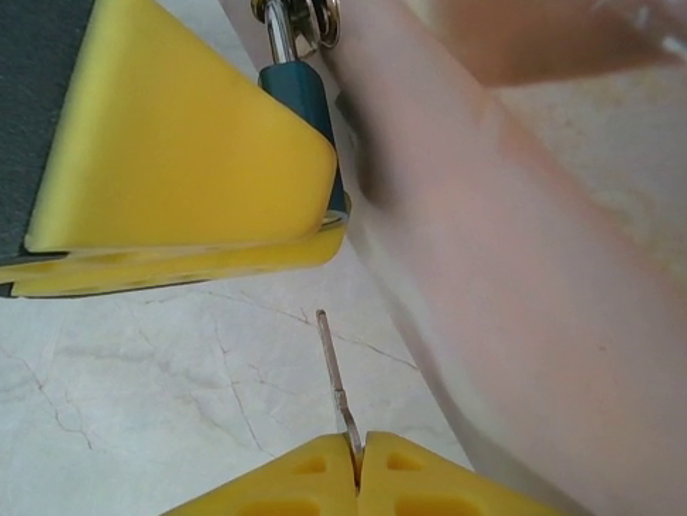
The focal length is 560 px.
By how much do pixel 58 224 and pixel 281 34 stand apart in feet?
0.161

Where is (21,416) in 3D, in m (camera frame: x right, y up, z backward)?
(-0.157, -0.077, -0.270)

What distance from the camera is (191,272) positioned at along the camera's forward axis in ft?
0.315

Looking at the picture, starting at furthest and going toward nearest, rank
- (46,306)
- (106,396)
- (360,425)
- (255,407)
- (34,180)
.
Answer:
(46,306) > (106,396) > (255,407) > (360,425) > (34,180)

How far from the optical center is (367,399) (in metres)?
0.199

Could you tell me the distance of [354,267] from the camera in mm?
223

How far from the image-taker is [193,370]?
23.7 centimetres

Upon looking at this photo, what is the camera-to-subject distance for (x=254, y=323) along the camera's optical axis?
0.765ft

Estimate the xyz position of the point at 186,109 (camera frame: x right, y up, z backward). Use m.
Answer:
(-0.021, 0.019, -0.073)

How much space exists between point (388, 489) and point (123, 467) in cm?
19.6

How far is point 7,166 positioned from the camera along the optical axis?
0.068 m

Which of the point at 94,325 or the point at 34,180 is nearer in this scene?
the point at 34,180

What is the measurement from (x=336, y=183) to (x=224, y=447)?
156mm

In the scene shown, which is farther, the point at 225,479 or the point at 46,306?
the point at 46,306

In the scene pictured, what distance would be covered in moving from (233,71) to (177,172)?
0.016m

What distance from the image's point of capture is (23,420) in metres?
0.268

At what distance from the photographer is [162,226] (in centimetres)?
7.3

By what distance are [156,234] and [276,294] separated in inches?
6.42

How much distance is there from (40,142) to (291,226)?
0.113ft

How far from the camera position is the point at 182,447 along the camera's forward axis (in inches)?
8.81

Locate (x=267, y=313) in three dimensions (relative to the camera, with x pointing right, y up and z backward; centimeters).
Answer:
(-3.2, -2.3, -23.2)

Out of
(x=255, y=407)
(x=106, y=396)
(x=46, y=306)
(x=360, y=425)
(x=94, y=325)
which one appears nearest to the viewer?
(x=360, y=425)

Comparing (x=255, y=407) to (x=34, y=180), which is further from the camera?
(x=255, y=407)
